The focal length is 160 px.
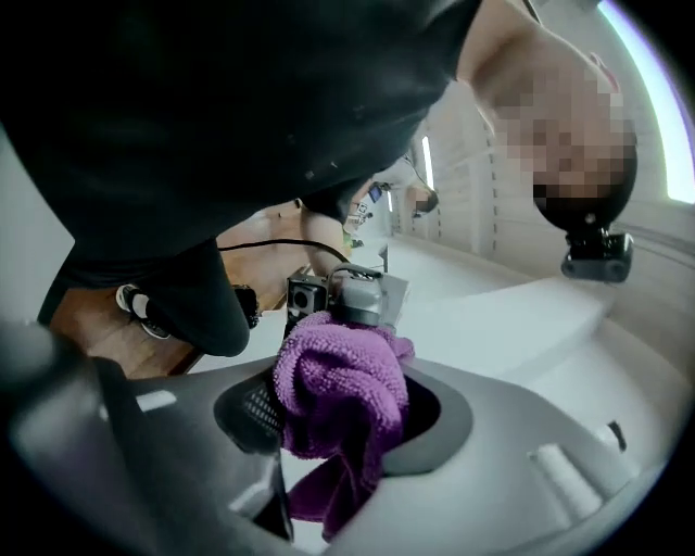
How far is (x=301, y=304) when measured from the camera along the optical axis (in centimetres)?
18.8

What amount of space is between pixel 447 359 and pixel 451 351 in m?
0.051

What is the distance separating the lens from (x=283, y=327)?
83.1cm

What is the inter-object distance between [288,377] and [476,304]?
1060mm

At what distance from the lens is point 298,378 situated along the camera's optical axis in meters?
0.077

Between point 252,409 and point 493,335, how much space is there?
0.870m

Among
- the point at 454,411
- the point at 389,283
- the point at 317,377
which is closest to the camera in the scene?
the point at 454,411

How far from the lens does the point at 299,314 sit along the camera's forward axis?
7.31 inches

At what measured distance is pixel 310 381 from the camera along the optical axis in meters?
0.074

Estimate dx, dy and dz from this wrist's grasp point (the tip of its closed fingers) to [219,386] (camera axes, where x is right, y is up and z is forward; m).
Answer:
(-0.049, 0.003, -0.051)

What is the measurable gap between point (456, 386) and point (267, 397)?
91 mm

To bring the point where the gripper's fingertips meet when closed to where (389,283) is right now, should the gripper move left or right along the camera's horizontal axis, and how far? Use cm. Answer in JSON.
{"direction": "right", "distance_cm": 6.0}

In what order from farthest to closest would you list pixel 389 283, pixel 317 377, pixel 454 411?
pixel 389 283 → pixel 317 377 → pixel 454 411

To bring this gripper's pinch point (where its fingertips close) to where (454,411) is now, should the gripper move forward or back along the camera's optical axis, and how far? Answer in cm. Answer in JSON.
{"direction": "back", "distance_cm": 6.3}

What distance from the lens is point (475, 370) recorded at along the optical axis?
424 mm

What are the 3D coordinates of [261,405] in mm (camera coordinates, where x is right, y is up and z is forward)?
(-40, -63, 61)

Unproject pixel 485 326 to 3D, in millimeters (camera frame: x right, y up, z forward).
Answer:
(658, -237, 608)

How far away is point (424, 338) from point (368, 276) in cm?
59.1

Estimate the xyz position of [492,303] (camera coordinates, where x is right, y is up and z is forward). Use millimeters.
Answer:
(856, -163, 755)

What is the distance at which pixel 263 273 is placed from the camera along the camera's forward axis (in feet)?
5.019

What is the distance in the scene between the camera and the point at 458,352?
516 millimetres

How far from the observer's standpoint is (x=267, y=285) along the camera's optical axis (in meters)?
1.540

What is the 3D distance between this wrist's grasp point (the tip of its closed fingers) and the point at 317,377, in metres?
0.033

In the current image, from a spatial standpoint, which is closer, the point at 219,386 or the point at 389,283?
the point at 219,386

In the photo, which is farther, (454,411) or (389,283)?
(389,283)

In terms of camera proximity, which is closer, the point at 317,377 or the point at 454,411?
the point at 454,411

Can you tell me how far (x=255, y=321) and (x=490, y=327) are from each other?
3.913 ft
